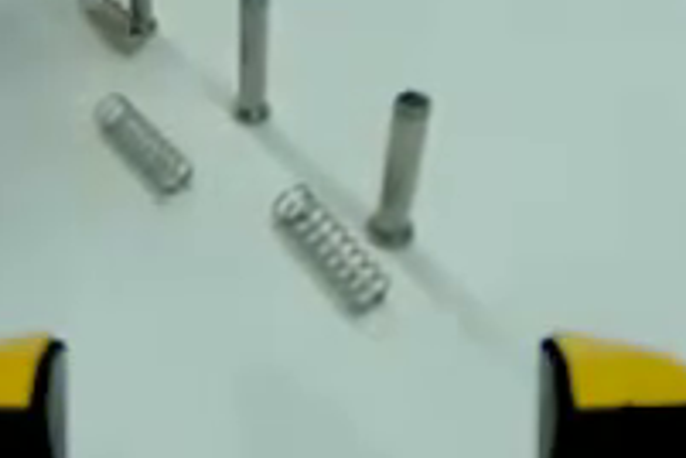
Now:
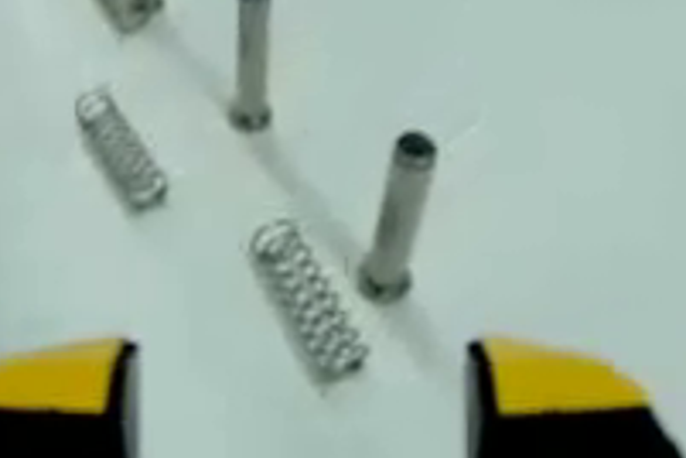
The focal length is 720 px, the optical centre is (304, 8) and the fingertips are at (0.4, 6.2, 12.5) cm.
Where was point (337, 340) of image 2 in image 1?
[360, 279]
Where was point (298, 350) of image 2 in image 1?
[326, 290]
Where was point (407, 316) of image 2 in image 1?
[415, 259]
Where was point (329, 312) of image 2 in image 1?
[349, 258]
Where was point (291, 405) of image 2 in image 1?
[321, 335]
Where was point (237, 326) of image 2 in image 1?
[264, 280]
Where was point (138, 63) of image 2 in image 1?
[142, 75]
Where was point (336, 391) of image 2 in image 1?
[364, 320]
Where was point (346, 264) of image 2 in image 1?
[356, 221]
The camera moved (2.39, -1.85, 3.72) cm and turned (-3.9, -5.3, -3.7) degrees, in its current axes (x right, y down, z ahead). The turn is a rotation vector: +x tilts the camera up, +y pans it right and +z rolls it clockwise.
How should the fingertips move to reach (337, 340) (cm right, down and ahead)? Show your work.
Match in image 1: (360, 279)
Lens distortion: too large to triangulate
Depth by eye ≈ 18.2 cm
Right of the camera ≈ 0.9 cm
Down from the camera ≈ 9.1 cm
Offset = (right, down, depth) − fingertips = (0.9, 9.1, 18.2) − (0.4, 6.2, 12.5) = (0.5, 2.9, 5.7) cm
Between the fingers? no
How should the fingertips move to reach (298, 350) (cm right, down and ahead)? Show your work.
Match in image 1: (326, 290)
Lens distortion: too large to triangulate
Depth by eye ≈ 18.5 cm
Right of the camera ≈ -0.2 cm
Down from the camera ≈ 9.5 cm
Offset = (right, down, depth) − fingertips = (-0.2, 9.5, 18.5) − (0.4, 6.2, 12.5) = (-0.6, 3.3, 6.0) cm
Between the fingers? no
